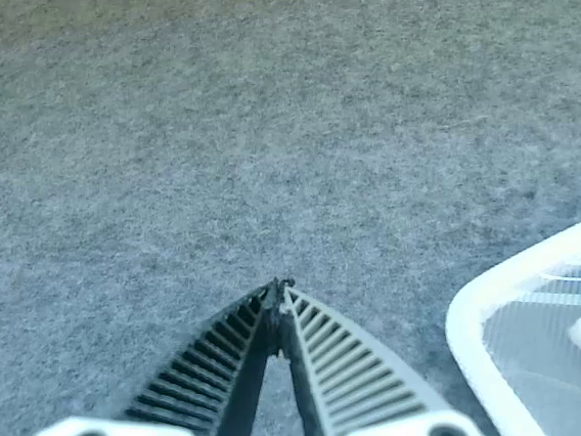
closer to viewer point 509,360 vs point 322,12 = point 509,360
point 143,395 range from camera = 0.087 m
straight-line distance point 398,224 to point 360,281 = 0.032 m
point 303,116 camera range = 0.251 m
